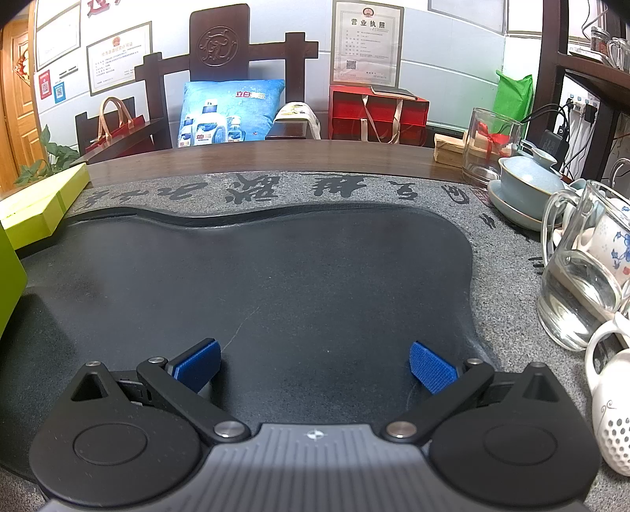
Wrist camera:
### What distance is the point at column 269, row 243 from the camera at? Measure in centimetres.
22.6 centimeters

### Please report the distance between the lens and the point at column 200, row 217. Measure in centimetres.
25.1 centimeters

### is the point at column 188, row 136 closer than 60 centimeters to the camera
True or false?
False

